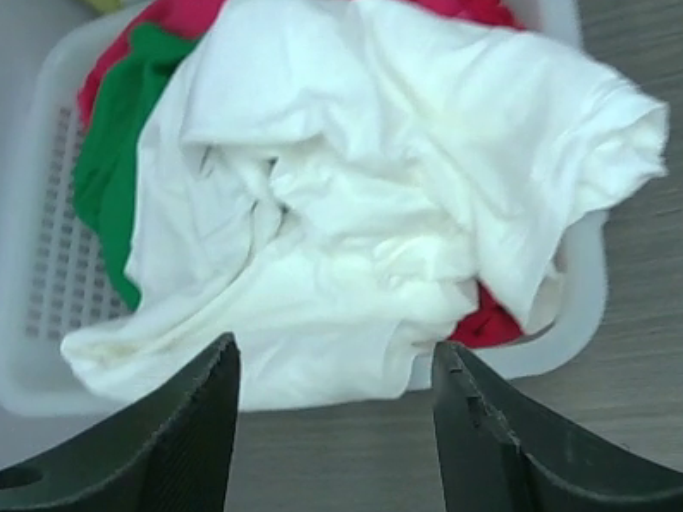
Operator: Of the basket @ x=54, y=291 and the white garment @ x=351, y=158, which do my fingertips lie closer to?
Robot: the white garment
